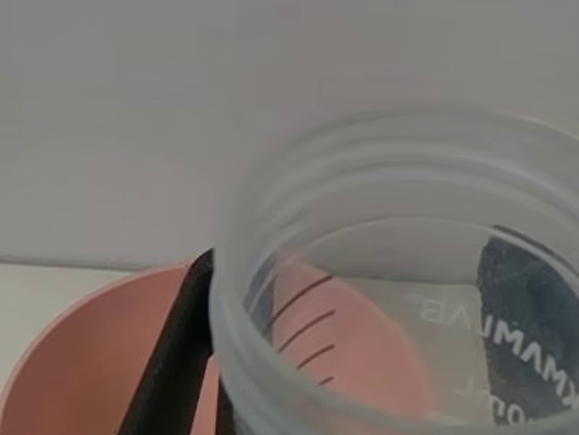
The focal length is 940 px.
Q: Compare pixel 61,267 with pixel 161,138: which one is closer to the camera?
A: Pixel 161,138.
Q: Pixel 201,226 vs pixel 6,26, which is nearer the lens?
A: Pixel 6,26.
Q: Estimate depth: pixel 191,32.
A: 36.8 centimeters.
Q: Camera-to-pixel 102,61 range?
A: 37.8 centimeters.
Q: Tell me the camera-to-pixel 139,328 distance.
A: 36.6 centimeters.
